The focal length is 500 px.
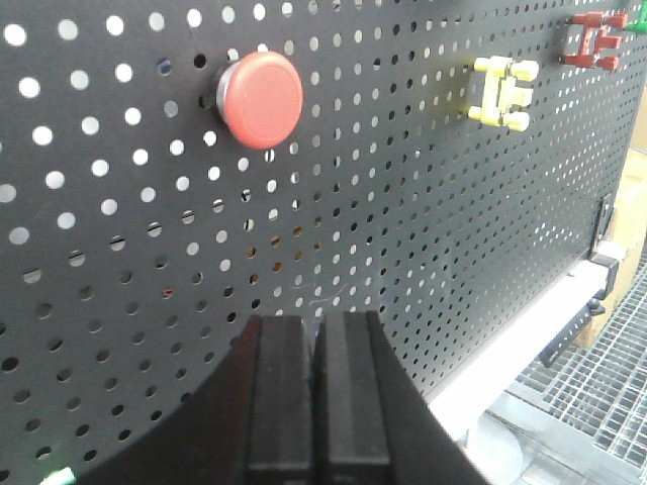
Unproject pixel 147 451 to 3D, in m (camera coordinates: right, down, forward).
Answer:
(-0.021, 0.030, 0.065)

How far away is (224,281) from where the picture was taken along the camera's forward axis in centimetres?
25.4

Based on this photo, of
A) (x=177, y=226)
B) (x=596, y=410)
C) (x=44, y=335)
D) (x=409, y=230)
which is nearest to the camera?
(x=44, y=335)

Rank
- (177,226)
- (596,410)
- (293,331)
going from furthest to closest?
(596,410) > (177,226) > (293,331)

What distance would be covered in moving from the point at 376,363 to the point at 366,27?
0.22m

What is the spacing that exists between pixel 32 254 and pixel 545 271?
0.56 meters

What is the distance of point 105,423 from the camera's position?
0.23 metres

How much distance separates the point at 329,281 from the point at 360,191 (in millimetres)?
60

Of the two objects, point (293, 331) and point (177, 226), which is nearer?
point (293, 331)

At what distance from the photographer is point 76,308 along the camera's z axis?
0.20 m

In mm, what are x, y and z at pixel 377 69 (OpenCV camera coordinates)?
(38, -87, 287)

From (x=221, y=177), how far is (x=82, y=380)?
0.349ft

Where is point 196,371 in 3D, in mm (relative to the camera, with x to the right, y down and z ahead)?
(-59, 78, 258)

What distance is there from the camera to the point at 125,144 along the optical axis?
19.7cm

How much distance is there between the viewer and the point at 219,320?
260 mm

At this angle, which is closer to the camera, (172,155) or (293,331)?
(293,331)

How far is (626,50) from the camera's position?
576 mm

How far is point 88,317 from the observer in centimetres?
20.7

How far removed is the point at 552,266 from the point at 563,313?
5.8cm

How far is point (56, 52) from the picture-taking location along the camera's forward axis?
172 millimetres

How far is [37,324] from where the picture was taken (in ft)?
0.64

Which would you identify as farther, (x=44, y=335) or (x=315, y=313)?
(x=315, y=313)

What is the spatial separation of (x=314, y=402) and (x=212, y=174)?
6.30 inches
